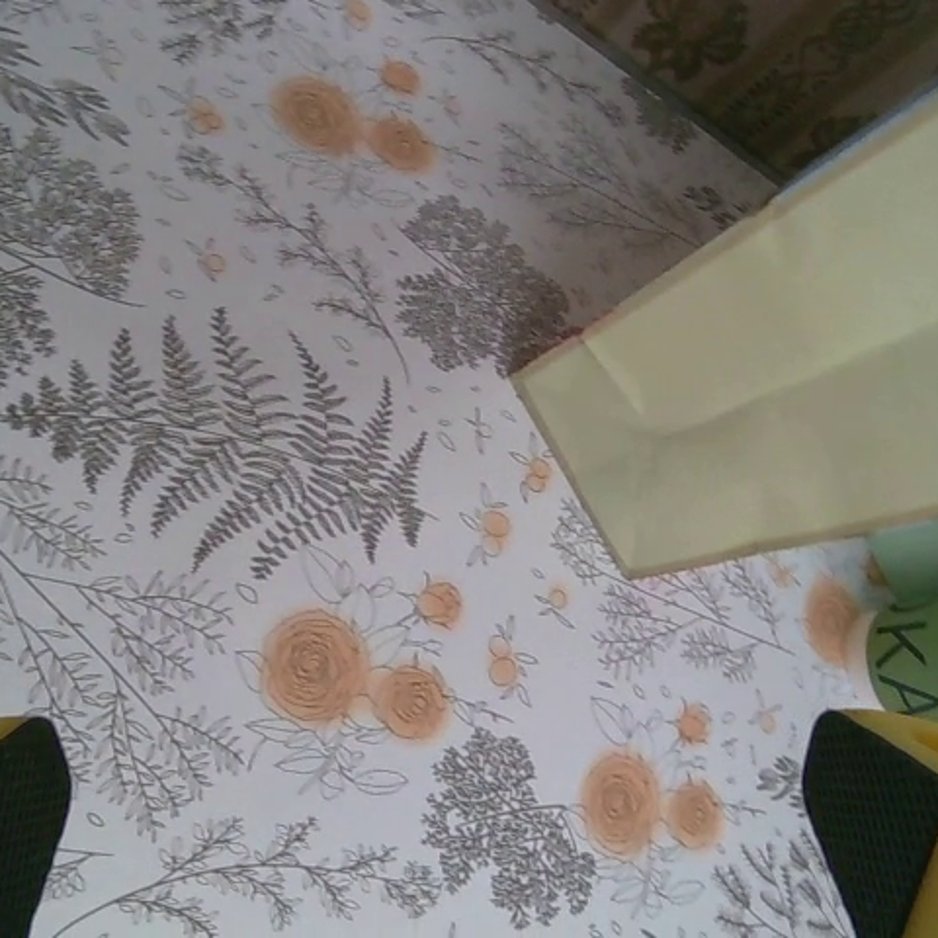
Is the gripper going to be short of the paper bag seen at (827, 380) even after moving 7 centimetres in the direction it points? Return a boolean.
True
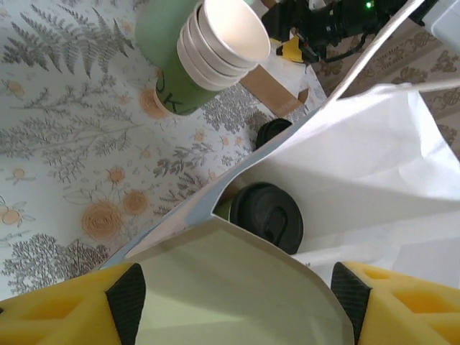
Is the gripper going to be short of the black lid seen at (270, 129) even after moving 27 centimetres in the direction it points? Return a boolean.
True
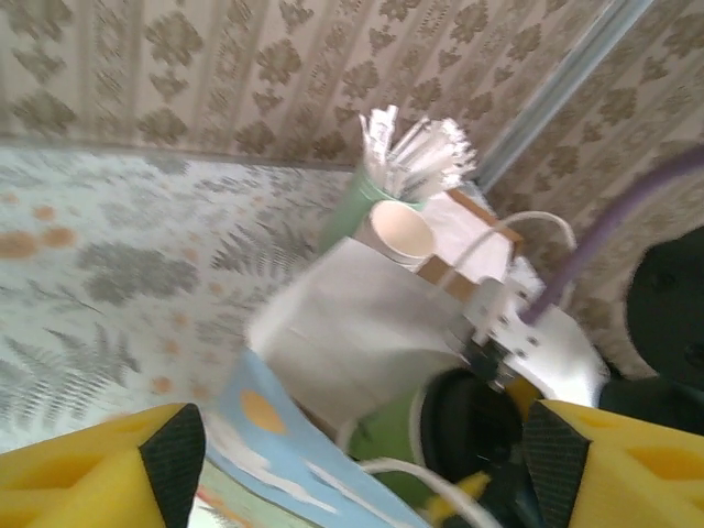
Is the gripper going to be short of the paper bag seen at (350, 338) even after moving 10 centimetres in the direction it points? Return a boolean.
True
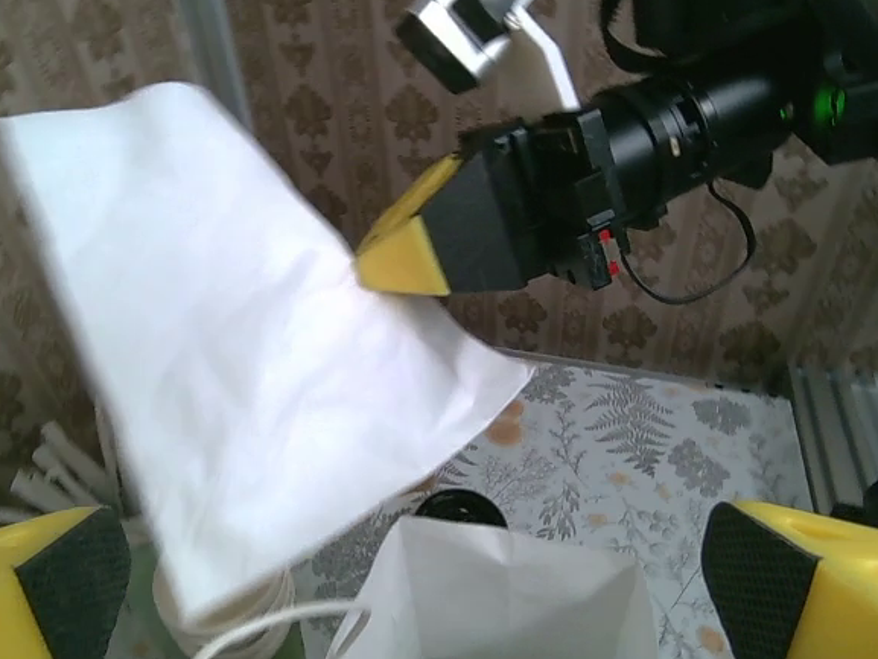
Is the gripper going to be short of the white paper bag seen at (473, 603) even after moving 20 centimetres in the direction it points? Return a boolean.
False
